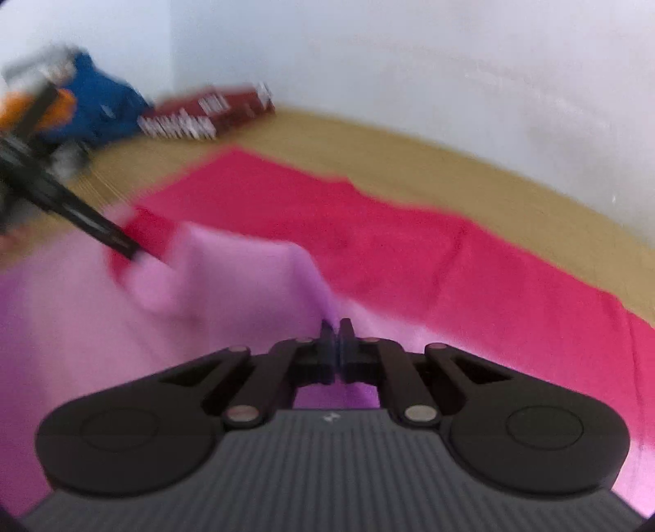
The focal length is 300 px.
Farther one, point (508,397) or point (381,512)? Format: JSON
Answer: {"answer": "point (508,397)"}
Which one is more distant from the lens: point (235,510) or point (144,388)? Format: JSON
Answer: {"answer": "point (144,388)"}
Next, the distance between point (186,489) and point (381,512). [meters] Format: JSON
Answer: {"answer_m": 0.032}
What's the distance to point (578,411) from the camera position? [meters] Format: JSON
Answer: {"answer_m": 0.051}
